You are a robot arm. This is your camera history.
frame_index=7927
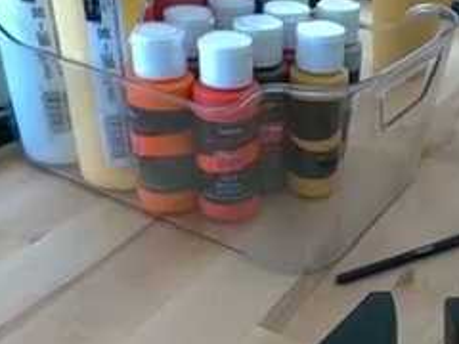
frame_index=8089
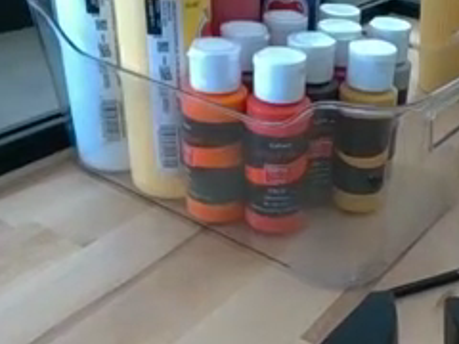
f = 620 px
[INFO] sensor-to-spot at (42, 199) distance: 40.4 cm
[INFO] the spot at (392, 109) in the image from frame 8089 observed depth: 29.6 cm
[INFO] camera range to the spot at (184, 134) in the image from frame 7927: 34.5 cm
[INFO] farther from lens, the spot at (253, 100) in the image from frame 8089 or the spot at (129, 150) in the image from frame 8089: The spot at (129, 150) in the image from frame 8089
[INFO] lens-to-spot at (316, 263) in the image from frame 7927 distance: 31.5 cm
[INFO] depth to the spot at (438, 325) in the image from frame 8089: 28.2 cm
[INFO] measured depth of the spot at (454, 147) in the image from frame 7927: 44.4 cm
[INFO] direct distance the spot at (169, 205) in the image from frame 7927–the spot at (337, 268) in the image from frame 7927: 10.6 cm
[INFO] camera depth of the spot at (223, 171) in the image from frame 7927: 34.5 cm
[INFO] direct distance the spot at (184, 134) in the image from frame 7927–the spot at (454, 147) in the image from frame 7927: 21.4 cm
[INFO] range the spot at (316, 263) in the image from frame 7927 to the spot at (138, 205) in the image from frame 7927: 11.8 cm
